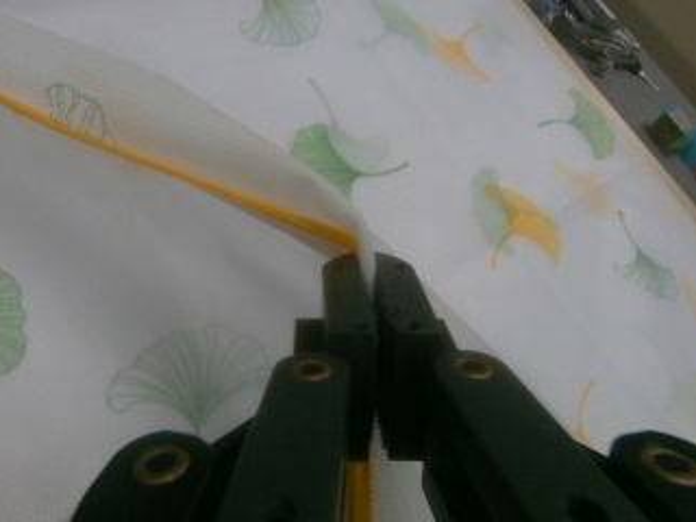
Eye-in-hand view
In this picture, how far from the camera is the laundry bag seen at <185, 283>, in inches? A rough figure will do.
roughly 7 inches
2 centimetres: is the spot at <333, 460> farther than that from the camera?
yes
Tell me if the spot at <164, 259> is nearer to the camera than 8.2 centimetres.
no
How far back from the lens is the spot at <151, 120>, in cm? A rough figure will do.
roughly 17 centimetres
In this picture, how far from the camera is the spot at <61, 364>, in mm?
roughly 142 millimetres
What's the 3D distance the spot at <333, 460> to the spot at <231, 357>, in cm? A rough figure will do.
roughly 12 centimetres
